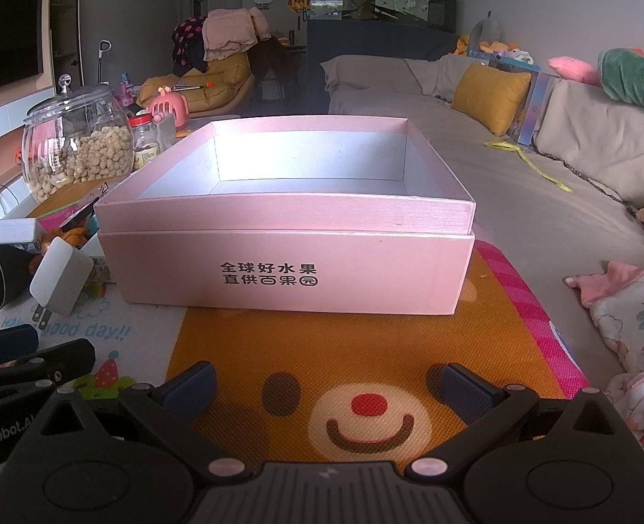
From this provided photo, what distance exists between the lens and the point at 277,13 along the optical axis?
4.36 m

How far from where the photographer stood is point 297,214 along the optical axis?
15.8 centimetres

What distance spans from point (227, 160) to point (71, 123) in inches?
19.92

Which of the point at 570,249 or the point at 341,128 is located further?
the point at 570,249

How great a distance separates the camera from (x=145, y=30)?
3.06 meters

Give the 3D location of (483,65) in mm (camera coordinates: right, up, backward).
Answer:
(649, 816, -1130)

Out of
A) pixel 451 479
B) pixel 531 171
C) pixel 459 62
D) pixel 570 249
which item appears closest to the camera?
pixel 451 479

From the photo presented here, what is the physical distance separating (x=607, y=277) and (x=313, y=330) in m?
0.40

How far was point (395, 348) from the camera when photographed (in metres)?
0.17

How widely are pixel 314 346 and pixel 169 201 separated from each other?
4.08 inches

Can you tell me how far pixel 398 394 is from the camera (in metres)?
0.15

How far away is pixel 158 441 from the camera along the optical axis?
60 mm

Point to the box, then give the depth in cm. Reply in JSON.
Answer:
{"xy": [287, 269], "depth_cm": 17.3}

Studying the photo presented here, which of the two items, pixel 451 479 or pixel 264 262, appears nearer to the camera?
pixel 451 479

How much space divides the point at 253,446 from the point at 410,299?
0.11 metres

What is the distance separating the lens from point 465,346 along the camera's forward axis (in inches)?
6.52

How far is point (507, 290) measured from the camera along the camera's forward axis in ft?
0.66

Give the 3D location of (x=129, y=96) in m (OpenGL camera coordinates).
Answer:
(-2.176, 1.915, -3.146)
